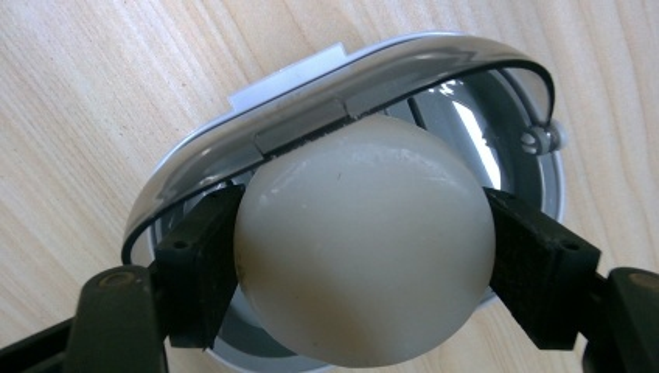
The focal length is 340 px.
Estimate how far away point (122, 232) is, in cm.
14.7
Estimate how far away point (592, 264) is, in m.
0.067
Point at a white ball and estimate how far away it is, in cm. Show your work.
Pixel: (364, 247)
Edge pixels: (250, 303), (483, 192)
Size in the image = √((483 - 250)² + (303 - 192)²) = 258 px
Real size ≈ 6.3 cm
Depth = focal length · real size / size in the image = 340 · 6.3 / 258 = 8.3 cm
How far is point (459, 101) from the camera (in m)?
0.122
